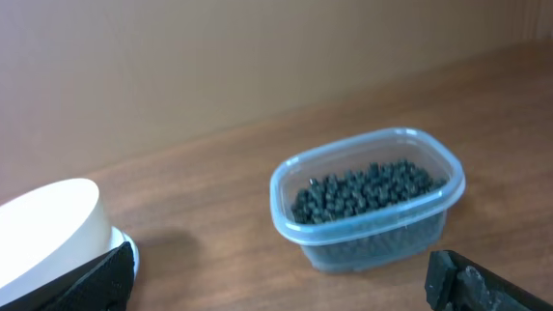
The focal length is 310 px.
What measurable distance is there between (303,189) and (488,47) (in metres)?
0.529

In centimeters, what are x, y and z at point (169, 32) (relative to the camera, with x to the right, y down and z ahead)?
(-18.4, -21.1, 53.7)

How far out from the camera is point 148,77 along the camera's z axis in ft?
1.877

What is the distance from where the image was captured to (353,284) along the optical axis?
0.270m

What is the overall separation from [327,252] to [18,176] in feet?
2.265

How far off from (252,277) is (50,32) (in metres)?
0.526

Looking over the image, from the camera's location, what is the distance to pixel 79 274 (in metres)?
0.073

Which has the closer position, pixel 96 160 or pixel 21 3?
pixel 21 3

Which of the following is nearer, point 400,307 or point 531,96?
point 400,307

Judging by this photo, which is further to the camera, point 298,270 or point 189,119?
point 189,119

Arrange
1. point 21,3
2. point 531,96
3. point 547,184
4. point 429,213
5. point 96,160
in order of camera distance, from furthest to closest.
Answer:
point 96,160
point 21,3
point 531,96
point 547,184
point 429,213

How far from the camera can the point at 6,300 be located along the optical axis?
0.796ft

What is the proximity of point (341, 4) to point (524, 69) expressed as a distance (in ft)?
1.060

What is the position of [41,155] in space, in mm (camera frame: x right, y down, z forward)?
(-466, -1, 630)

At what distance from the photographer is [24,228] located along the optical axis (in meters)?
0.365

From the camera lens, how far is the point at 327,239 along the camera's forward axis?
23.4 centimetres

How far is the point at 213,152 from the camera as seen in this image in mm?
565

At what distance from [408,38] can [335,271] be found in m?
0.475

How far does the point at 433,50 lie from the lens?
23.00 inches

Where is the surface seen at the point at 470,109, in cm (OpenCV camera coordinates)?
(28.3, -6.7, 44.4)

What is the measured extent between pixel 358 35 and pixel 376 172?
1.138 feet

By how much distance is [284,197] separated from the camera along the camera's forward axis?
0.301m

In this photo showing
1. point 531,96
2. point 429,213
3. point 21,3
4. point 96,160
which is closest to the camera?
point 429,213
